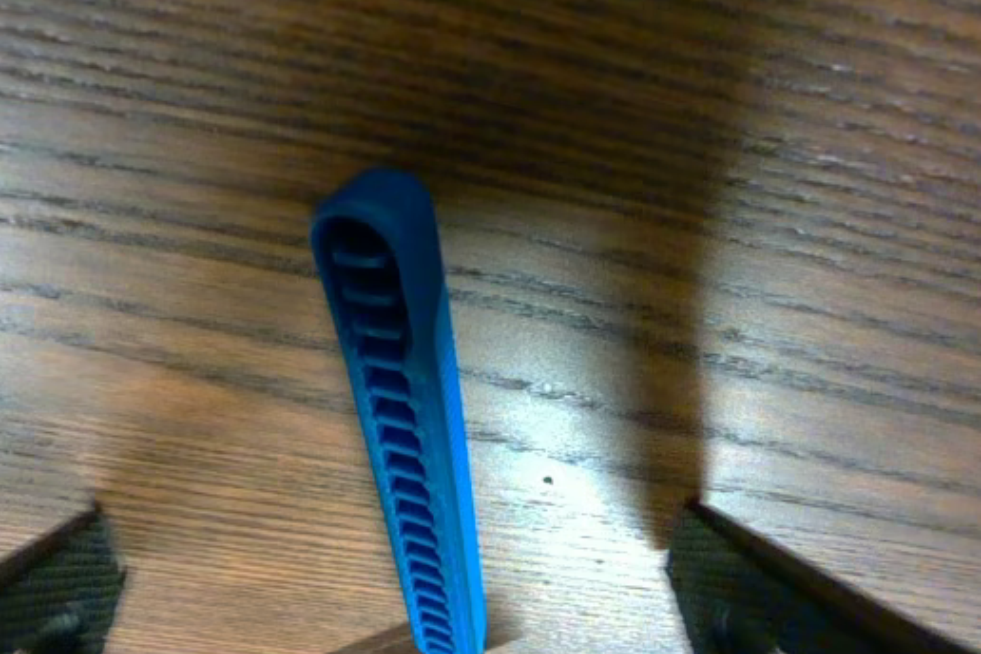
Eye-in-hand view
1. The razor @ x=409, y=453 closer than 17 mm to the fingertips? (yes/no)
no
